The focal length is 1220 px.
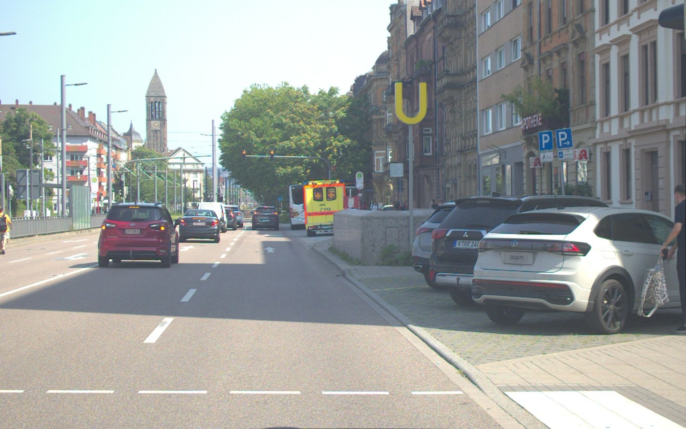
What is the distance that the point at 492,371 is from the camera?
36.0 ft

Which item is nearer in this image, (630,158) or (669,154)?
(669,154)

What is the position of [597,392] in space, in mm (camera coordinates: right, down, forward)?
(2080, 1463, 9909)

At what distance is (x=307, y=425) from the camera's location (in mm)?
8287

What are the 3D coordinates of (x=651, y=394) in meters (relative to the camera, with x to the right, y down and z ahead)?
(2.44, 1.44, 9.62)

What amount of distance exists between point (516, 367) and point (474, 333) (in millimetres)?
3005

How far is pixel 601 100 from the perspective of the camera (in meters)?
50.1

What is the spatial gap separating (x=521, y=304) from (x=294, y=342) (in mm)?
2933

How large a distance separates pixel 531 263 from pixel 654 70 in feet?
101

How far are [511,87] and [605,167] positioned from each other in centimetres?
2060

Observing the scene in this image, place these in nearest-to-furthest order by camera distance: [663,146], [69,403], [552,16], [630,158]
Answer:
1. [69,403]
2. [663,146]
3. [630,158]
4. [552,16]

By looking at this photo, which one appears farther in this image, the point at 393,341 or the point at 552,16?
the point at 552,16

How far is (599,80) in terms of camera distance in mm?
50259

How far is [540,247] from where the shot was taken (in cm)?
1421

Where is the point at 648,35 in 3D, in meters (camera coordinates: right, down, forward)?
(10.98, -6.21, 43.71)

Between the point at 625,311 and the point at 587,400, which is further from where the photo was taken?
the point at 625,311

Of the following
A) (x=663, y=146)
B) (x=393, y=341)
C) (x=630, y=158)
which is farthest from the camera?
(x=630, y=158)

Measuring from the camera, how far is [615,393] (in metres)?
9.75

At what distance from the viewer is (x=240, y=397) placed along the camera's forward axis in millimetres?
9452

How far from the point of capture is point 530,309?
15.0m

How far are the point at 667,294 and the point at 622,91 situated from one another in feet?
112

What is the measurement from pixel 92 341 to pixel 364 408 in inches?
198

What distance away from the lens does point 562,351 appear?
41.2 ft
